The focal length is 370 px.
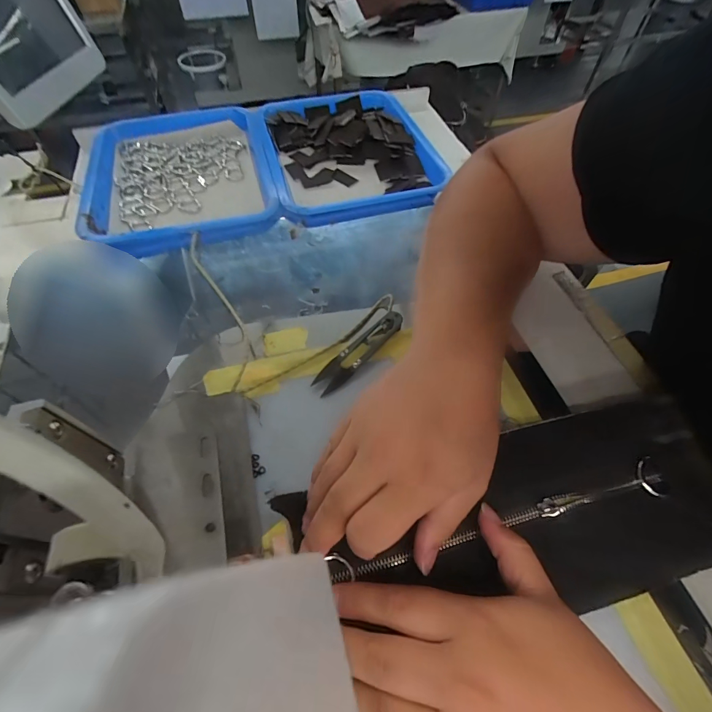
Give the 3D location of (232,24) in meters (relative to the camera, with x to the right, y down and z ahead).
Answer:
(-0.602, -1.614, 1.788)

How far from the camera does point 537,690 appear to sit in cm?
16.2

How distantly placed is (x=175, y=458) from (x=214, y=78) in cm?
247.3

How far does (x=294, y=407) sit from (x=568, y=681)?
8.83 inches

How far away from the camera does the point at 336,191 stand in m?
0.49

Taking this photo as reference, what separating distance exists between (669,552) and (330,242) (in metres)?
0.39

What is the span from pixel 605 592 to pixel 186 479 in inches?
10.63

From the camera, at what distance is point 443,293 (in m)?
0.26

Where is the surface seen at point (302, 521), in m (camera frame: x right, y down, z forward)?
(-0.037, 0.113, 0.251)

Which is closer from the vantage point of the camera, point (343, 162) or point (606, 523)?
point (606, 523)

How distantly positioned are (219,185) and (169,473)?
418 mm

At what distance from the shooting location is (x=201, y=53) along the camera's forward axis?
6.852 ft

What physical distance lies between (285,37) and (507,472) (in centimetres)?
241.6

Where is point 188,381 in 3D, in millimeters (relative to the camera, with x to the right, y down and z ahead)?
(-142, 22, 311)

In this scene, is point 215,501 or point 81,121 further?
point 81,121

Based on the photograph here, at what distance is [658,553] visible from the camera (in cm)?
24.1

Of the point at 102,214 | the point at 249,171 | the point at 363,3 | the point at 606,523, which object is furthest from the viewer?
the point at 363,3

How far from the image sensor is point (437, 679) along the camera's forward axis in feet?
0.56

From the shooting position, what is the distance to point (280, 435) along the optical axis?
288mm

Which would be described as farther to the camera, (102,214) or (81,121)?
(81,121)

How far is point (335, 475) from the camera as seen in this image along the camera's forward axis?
22.4 centimetres

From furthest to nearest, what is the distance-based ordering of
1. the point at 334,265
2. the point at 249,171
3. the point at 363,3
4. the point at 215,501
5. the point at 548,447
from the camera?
the point at 363,3
the point at 249,171
the point at 334,265
the point at 548,447
the point at 215,501

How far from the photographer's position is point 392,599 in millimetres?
199
